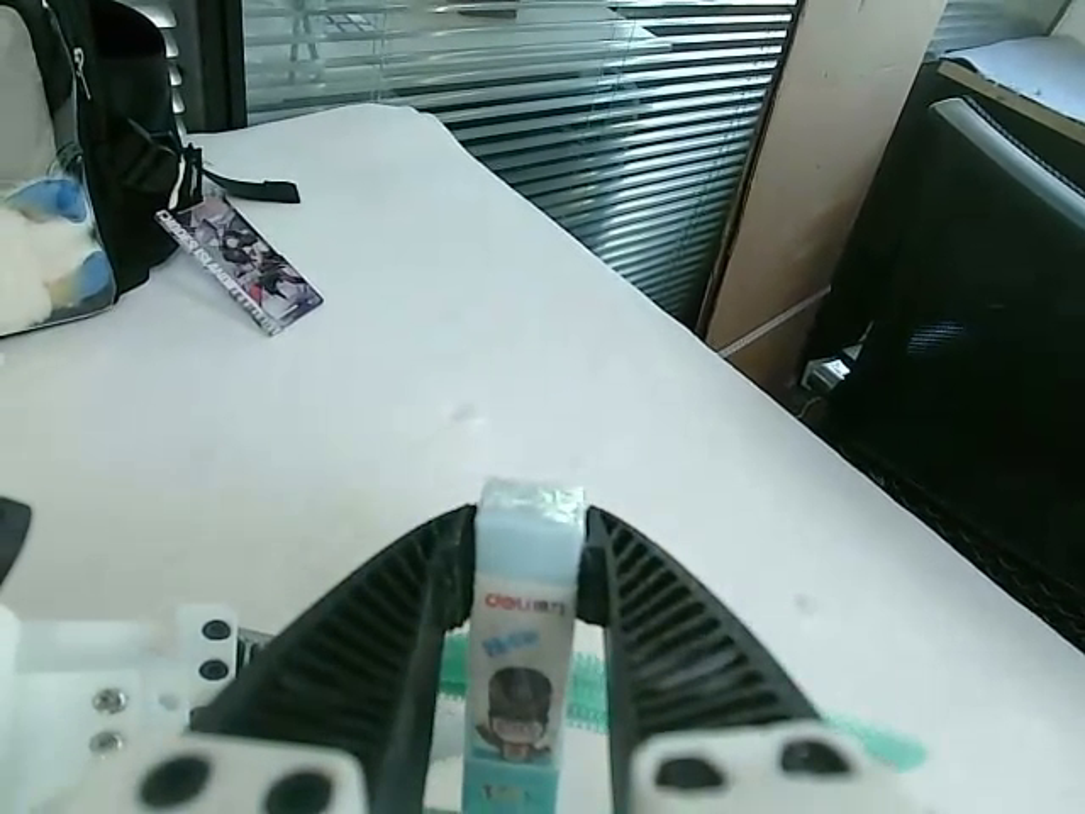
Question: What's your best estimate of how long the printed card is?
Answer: I'd say 10.1 cm.

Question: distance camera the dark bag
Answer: Its depth is about 42.2 cm.

